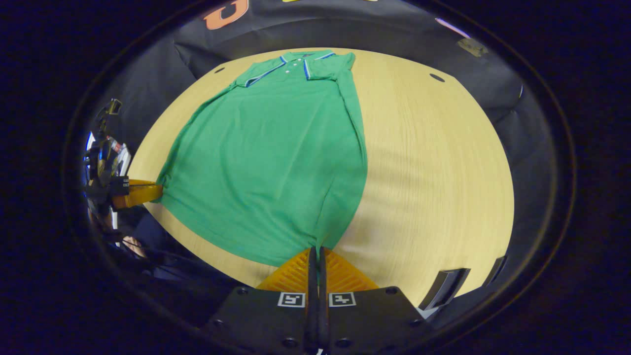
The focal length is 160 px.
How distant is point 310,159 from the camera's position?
0.190m

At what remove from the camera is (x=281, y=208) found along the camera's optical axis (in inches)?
6.61

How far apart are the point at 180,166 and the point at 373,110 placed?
0.362m

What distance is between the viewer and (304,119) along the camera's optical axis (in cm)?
22.0

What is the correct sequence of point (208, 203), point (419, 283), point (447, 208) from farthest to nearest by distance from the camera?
1. point (208, 203)
2. point (447, 208)
3. point (419, 283)

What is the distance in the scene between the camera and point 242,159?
0.663 ft

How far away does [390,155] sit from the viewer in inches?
7.42

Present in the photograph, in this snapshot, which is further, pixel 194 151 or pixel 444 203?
pixel 194 151

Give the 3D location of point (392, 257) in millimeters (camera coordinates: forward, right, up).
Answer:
(137, 81, -91)

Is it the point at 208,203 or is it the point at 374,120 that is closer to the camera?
the point at 208,203

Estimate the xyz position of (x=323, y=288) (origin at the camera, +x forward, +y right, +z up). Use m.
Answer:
(0.076, 0.004, -0.073)

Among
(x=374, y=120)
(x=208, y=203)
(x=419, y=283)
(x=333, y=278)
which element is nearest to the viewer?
(x=333, y=278)

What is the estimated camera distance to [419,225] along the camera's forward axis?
5.82 inches

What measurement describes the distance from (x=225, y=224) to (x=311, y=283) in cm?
14.3

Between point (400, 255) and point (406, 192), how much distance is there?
3.28 inches

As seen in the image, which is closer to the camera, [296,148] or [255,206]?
[255,206]

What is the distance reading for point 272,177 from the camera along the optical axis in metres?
0.186

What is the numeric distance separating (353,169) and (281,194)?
3.50 inches

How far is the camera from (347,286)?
7.7cm

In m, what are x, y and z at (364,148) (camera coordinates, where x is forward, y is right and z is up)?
(0.188, 0.060, 0.046)

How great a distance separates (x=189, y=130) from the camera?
250 mm

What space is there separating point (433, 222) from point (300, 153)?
193 millimetres

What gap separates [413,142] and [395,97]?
0.128m
